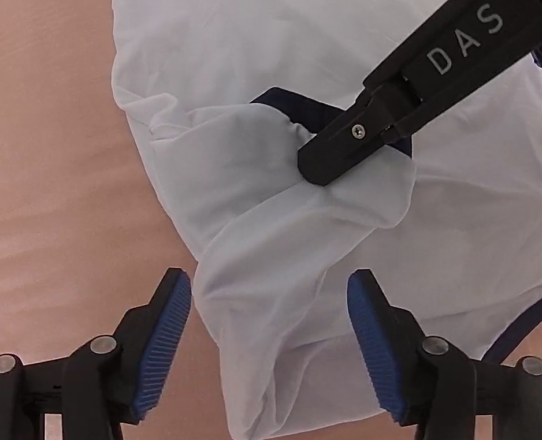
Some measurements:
(1) what is distance of the spot at (439, 287) to the camera
Solution: Roughly 112 mm
(2) What distance separates the spot at (189, 350) from the camera?
Solution: Roughly 109 mm
(3) What's the range from the camera to the spot at (357, 369)?
Solution: Roughly 110 mm
(4) Looking at this photo, what's the depth of the spot at (110, 59)?
Solution: Roughly 130 mm
(5) Find the distance between the spot at (179, 203) and the camera.
Solution: Roughly 113 mm
(6) Estimate the distance that separates the spot at (357, 369) and the spot at (179, 203).
Solution: Roughly 81 mm
